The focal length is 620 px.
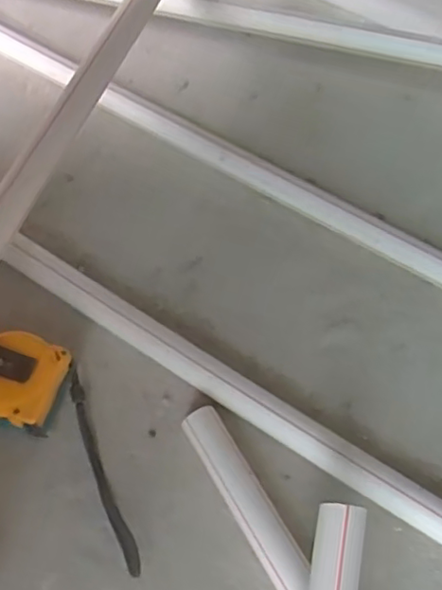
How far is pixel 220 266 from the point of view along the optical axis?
1.726 ft

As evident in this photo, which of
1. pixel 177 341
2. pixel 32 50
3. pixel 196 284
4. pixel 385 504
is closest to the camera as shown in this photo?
pixel 385 504

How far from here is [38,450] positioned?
418mm

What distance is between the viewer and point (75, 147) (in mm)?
572

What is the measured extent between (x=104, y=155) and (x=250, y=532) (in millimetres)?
354

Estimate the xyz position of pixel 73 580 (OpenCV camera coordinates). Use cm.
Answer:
(-9.4, 18.1, 38.1)

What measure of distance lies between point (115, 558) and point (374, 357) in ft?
0.799

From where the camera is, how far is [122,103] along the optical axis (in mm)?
591

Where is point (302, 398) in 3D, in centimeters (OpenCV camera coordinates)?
(6.1, 7.8, 46.5)

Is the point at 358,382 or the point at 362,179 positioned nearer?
the point at 358,382

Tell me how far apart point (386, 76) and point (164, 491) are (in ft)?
1.591

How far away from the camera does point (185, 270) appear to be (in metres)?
0.521

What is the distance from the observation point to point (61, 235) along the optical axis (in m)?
0.526

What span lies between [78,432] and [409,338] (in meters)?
0.265

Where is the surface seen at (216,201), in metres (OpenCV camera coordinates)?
(-0.004, -0.082, 0.556)

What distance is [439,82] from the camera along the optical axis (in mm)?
653

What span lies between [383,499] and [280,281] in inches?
7.55

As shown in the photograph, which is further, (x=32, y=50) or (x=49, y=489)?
(x=32, y=50)

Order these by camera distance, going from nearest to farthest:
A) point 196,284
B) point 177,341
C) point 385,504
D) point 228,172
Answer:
point 385,504 < point 177,341 < point 196,284 < point 228,172

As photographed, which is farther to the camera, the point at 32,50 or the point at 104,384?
the point at 32,50

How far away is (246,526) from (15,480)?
0.517 ft

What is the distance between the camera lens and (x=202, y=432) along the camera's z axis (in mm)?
418

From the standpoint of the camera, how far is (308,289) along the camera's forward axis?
1.691 ft
